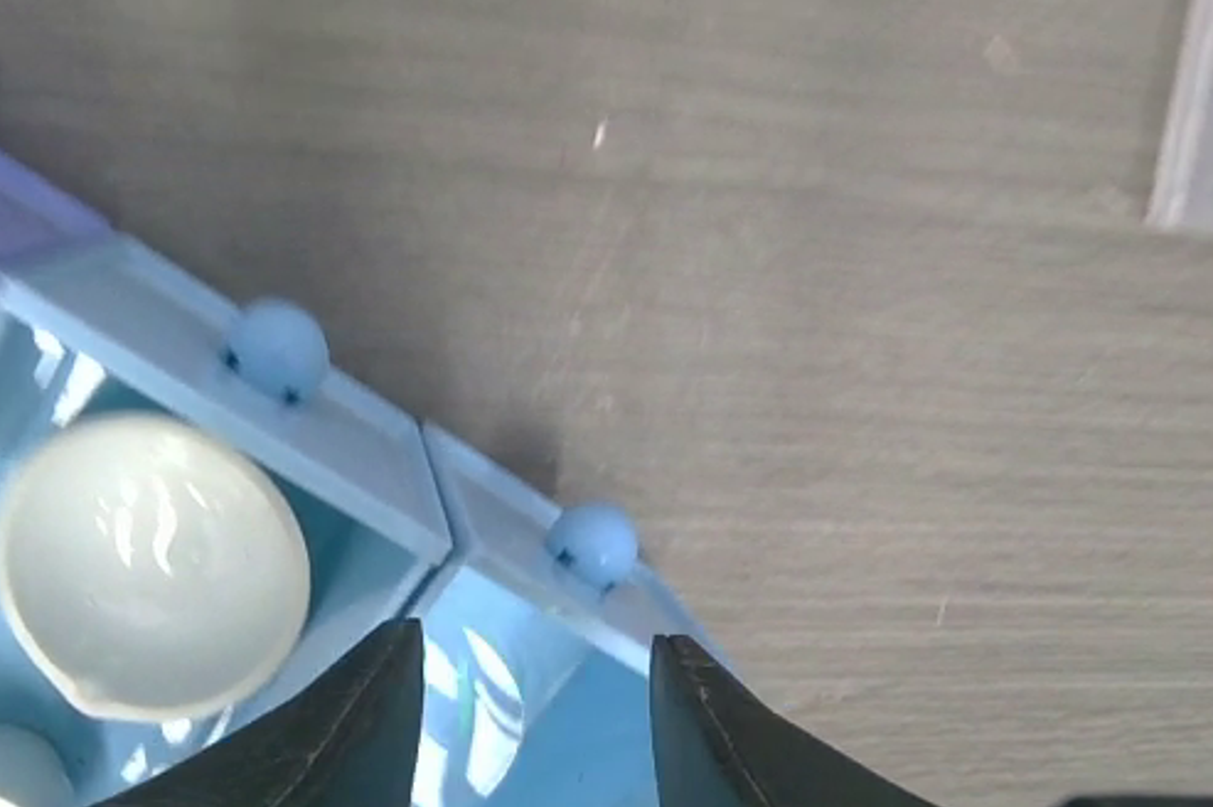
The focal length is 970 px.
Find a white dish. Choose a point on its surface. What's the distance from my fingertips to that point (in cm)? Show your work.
Where the fingertips would meet: pixel (532, 661), depth ≈ 14.9 cm
White dish: pixel (148, 559), depth ≈ 19.8 cm
Forward = object depth − fingertip depth = 19.8 − 14.9 = 4.9 cm
Right of the fingertips ≈ -8.0 cm
Down from the fingertips ≈ -1.5 cm
Total distance = √(forward² + right² + down²) = √(4.9² + (-8.0)² + (-1.5)²) = 9.5 cm
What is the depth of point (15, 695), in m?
0.23
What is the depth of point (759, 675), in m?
0.27
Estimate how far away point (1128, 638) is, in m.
0.29
